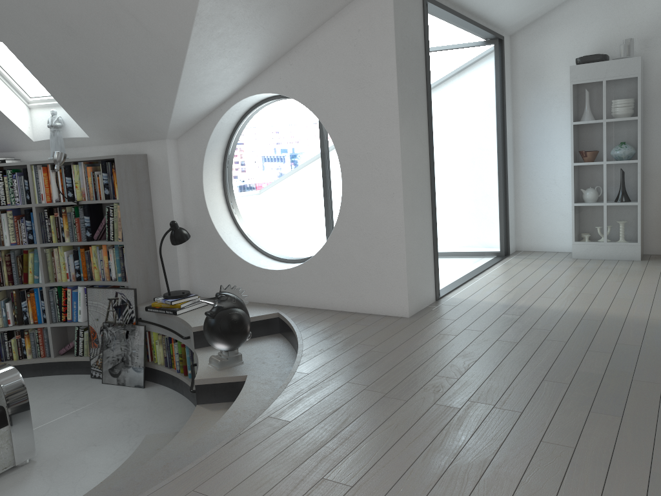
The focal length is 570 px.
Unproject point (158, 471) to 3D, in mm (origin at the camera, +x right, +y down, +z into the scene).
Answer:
(-788, 1100, 2620)

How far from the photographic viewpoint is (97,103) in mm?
4834

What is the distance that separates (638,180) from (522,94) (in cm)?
160

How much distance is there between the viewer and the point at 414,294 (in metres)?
4.31

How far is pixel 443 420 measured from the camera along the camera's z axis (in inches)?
101

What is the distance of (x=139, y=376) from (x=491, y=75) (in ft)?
83.3

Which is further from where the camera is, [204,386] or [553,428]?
[204,386]

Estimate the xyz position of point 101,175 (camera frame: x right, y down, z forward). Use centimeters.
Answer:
(-209, -51, 522)

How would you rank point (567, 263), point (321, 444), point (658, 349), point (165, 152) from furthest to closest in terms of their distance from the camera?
point (567, 263) → point (165, 152) → point (658, 349) → point (321, 444)

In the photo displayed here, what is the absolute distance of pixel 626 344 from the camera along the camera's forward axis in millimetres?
3374

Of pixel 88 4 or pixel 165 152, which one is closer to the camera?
pixel 88 4

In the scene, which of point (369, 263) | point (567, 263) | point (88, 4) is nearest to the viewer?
point (88, 4)

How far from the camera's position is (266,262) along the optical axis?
200 inches

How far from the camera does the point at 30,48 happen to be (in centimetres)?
428

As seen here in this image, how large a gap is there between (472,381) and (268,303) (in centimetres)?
234

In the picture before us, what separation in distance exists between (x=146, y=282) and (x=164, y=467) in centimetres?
290

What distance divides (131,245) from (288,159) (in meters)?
30.2

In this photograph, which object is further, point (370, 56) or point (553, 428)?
point (370, 56)

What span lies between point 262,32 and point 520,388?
9.35ft

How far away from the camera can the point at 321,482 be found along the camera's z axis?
2.13 metres

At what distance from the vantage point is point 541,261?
6.02m

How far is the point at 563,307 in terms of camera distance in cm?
423

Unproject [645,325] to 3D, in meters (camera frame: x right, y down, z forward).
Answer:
(2.04, 0.61, 3.71)
